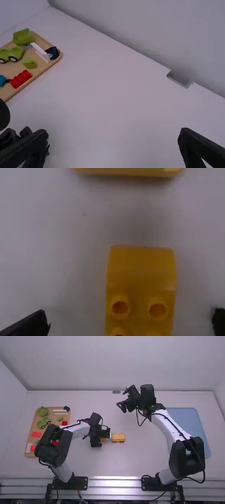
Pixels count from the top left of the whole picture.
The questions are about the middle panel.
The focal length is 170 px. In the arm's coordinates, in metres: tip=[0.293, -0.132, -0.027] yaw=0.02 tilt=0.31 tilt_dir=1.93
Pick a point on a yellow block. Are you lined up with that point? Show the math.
Yellow block: pixel (140, 301)
Spot straight below the gripper: (131, 318)
Error right in the picture ≈ 0.005 m
Error up in the picture ≈ 0.019 m
Picture right, in the arm's axes = (cos(yaw), sin(yaw)) = (cos(0.02), sin(0.02)) = (1.000, 0.020)
Picture up, in the arm's axes = (-sin(yaw), cos(yaw)) = (-0.020, 1.000)
Move = error right * picture right + error up * picture up = 0.005 * (1.000, 0.020) + 0.019 * (-0.020, 1.000) = (0.005, 0.019) m
New position = tip + move = (0.293, -0.132) + (0.005, 0.019) = (0.298, -0.113) m
Length of the move = sqrt(0.005^2 + 0.019^2) = 0.01965 m
Lined up (within 0.02 m)? 0.01965 < 0.02, so yes
